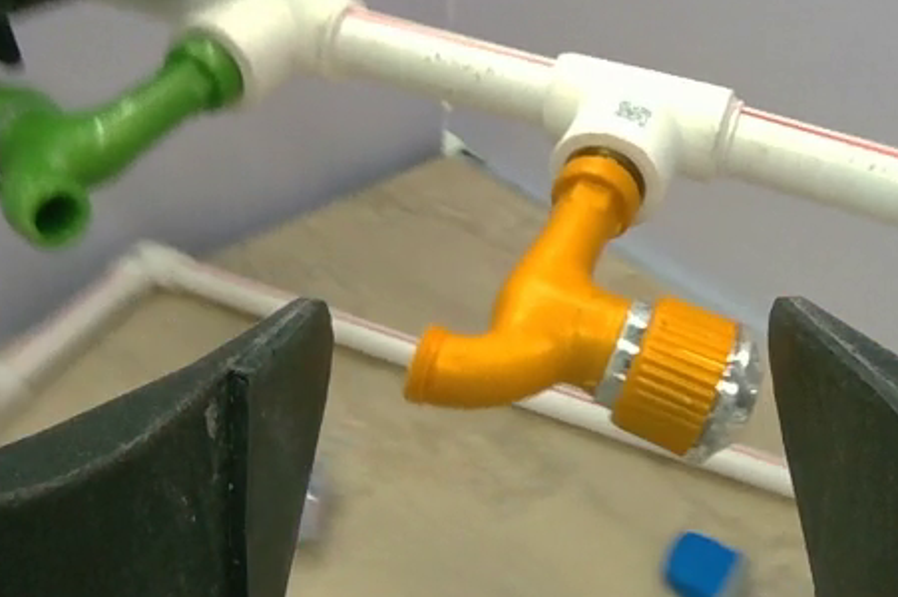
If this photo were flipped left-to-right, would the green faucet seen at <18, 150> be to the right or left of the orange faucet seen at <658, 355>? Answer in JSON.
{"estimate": "right"}
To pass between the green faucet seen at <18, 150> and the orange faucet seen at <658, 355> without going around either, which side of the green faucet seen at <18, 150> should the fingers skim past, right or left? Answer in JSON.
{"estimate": "right"}
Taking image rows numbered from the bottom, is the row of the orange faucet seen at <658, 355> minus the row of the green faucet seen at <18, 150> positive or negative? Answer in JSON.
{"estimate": "negative"}
